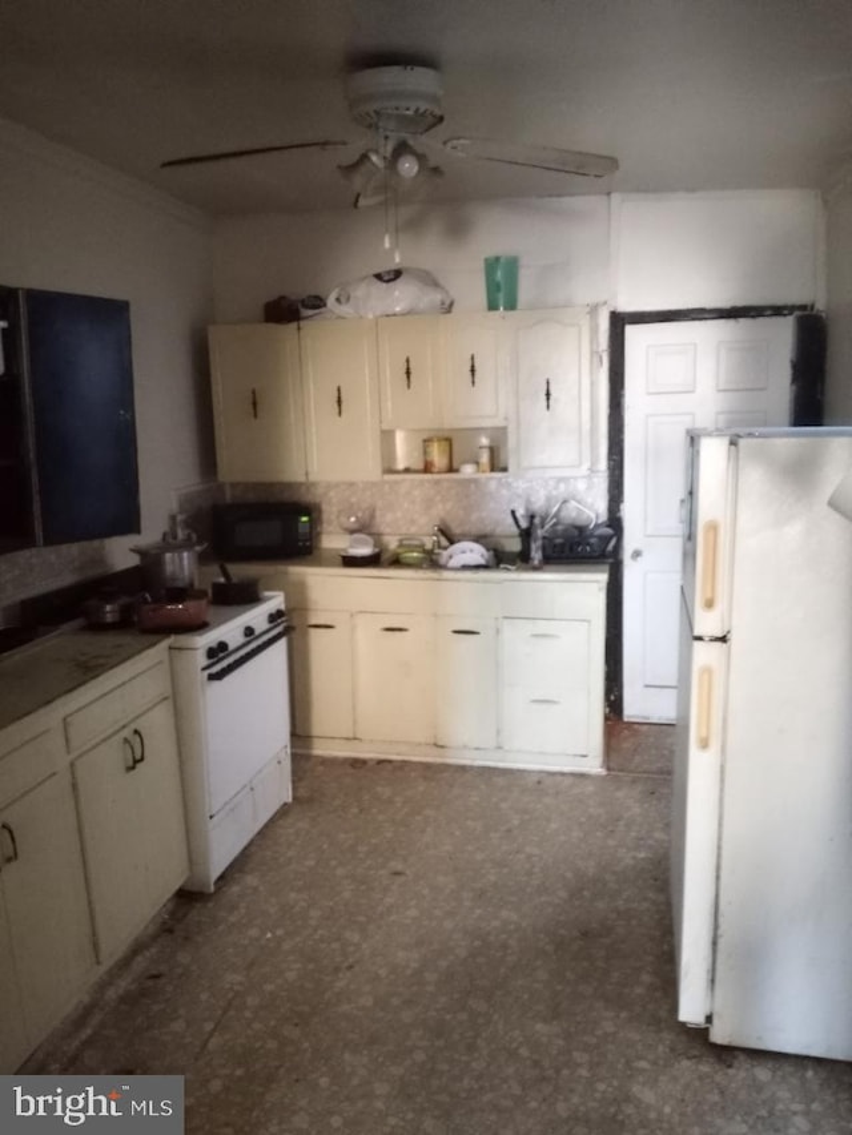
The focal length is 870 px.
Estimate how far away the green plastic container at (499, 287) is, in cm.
400.0
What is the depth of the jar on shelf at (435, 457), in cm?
429.3
